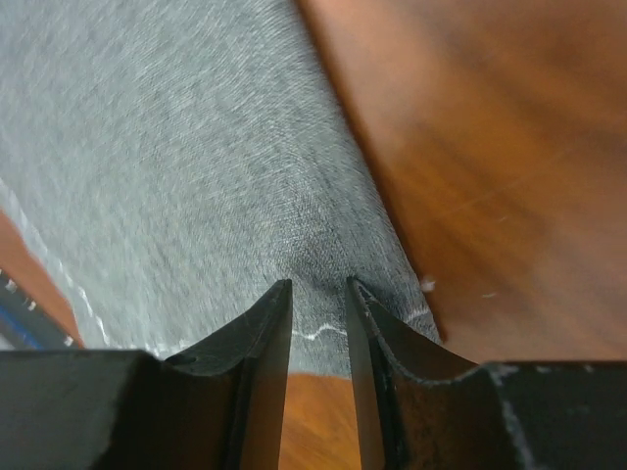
Query: Moving forward 8.2 centimetres along where it's aimed, does the hand stay short of the cloth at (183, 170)? Yes or no?
Result: no
Query: left/right distance from the fingertips to the cloth
Result: left: 5.6 centimetres
